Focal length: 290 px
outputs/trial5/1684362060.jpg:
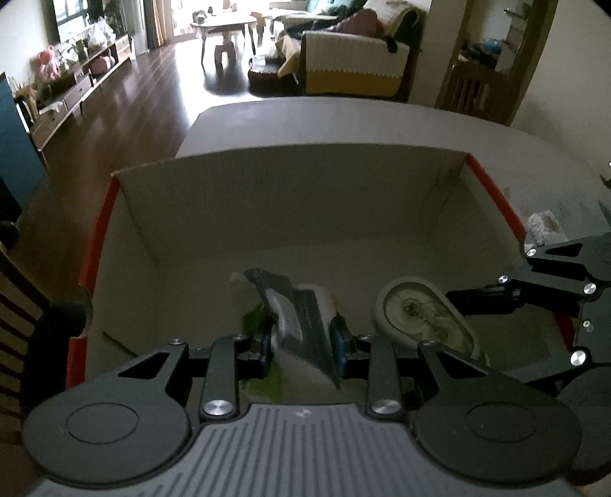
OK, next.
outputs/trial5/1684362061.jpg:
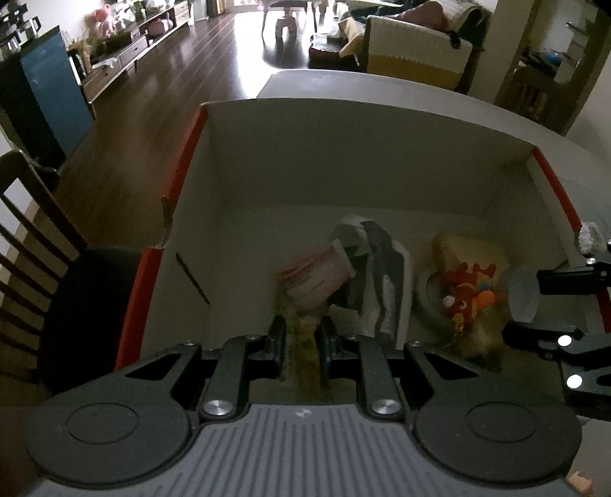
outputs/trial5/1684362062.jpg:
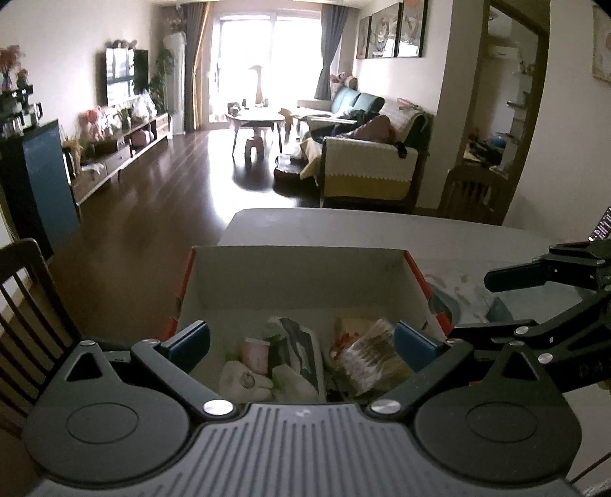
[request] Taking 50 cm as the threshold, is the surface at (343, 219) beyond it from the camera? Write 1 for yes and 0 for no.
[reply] 1
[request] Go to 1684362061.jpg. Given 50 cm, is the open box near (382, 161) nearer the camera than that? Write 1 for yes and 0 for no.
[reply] 1
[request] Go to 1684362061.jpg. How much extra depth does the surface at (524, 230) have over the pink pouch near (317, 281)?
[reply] Looks like 3.0 cm.
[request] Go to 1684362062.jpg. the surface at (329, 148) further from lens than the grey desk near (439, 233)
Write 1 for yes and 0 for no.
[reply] 1
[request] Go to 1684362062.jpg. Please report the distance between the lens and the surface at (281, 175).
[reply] Roughly 261.6 cm.
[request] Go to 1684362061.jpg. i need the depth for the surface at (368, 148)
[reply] 20.4 cm or so.
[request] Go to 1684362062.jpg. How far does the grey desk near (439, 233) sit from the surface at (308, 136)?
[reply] My estimate is 224.4 cm.
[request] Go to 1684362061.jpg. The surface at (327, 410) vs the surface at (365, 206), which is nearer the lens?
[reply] The surface at (327, 410).
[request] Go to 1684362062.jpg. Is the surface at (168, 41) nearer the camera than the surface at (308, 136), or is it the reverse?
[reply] The surface at (308, 136), it seems.
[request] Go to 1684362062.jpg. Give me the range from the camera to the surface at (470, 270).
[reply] 52.9 cm, roughly.
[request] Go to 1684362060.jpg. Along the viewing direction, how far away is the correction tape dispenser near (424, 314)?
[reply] Maybe 17.2 cm.
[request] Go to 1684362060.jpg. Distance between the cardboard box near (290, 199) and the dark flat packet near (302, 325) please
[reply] Just about 11.6 cm.
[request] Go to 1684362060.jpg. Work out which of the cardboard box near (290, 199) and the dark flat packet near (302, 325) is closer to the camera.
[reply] Should be the dark flat packet.
